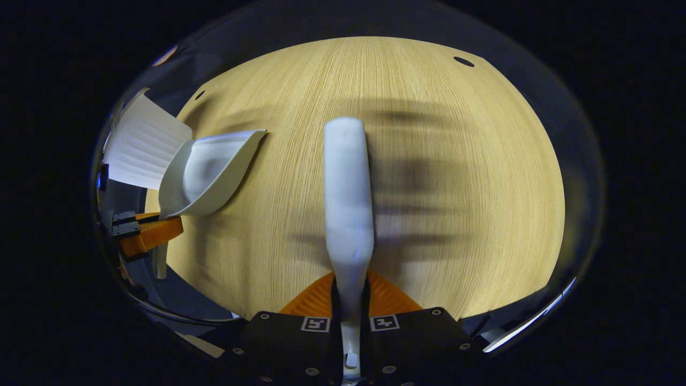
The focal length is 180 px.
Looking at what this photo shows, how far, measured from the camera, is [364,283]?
0.105 meters

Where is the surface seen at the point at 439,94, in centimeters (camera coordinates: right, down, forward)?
(13.0, -15.9, 16.5)

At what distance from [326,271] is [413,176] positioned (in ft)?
0.446

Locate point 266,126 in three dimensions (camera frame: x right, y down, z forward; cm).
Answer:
(-10.4, -10.9, 19.7)

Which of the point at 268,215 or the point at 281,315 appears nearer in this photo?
the point at 281,315

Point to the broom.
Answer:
[348, 192]

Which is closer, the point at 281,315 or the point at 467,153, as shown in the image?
the point at 281,315

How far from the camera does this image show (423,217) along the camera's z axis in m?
0.149

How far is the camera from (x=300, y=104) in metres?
0.194

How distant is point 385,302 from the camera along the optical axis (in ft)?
0.282

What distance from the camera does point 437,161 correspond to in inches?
6.11

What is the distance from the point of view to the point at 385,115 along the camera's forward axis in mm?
173

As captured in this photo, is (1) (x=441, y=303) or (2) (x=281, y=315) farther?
(1) (x=441, y=303)

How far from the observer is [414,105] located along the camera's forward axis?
0.169 metres

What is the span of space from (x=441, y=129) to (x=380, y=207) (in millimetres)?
127

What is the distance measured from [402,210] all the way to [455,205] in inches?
2.25

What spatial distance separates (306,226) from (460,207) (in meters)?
0.157

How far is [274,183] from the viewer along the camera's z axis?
0.180 metres
